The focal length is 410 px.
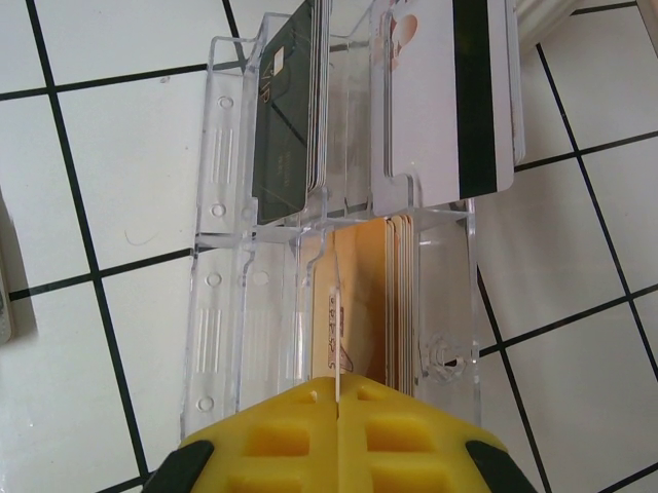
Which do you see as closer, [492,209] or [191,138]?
[191,138]

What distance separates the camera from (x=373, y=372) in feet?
0.41

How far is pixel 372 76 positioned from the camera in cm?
16.7

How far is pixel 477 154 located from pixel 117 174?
0.574ft

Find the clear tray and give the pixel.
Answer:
(211, 308)

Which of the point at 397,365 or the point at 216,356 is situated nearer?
the point at 397,365

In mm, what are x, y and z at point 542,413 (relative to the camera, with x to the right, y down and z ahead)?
(125, 95, 235)

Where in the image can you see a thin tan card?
(336, 339)

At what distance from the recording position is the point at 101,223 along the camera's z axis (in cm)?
20.2

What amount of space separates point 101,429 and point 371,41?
21.4cm

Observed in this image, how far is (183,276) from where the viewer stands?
0.21 meters

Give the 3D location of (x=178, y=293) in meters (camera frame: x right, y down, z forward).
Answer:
(-0.076, 0.021, 0.205)

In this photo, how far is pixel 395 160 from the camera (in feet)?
0.49

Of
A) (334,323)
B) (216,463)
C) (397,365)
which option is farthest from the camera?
(334,323)

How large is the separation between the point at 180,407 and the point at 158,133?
14.1cm

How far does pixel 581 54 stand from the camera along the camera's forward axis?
283mm

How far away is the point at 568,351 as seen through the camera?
0.804 feet

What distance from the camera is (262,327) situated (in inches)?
8.18

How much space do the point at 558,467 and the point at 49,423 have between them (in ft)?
0.88
